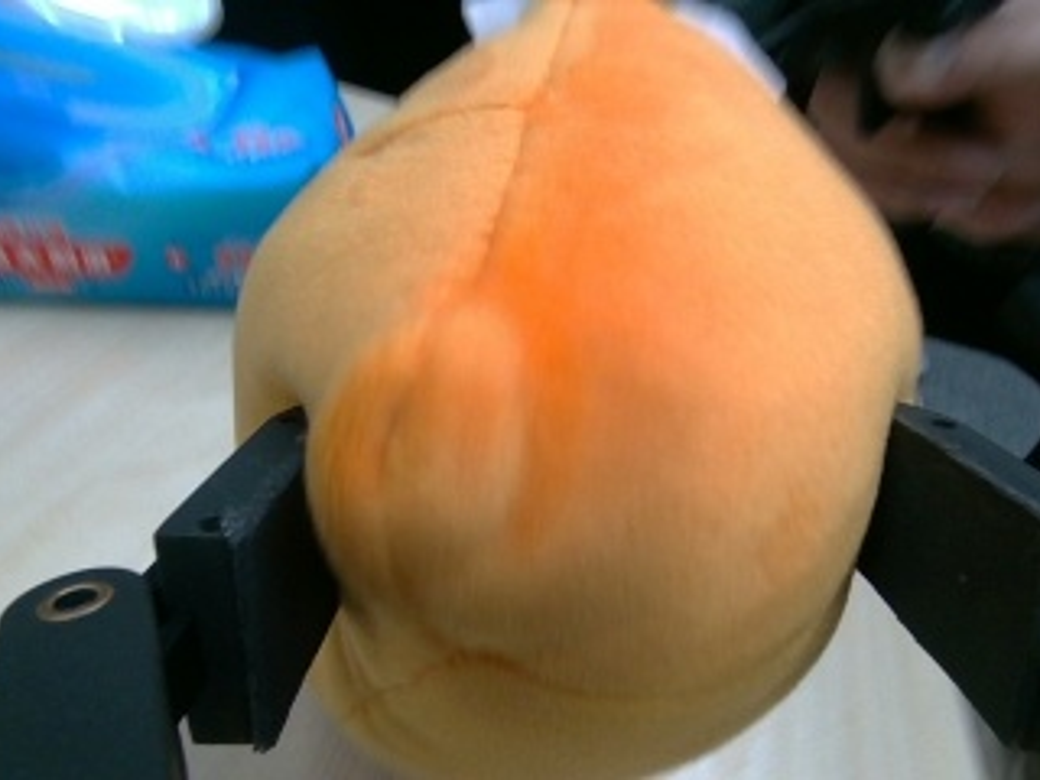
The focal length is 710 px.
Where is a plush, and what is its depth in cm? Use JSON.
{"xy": [580, 320], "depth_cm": 7.1}
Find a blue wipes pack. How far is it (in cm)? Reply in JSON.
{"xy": [79, 164], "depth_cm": 22.0}
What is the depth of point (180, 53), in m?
0.290
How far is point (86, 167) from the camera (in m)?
0.220
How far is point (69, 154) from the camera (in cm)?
21.9
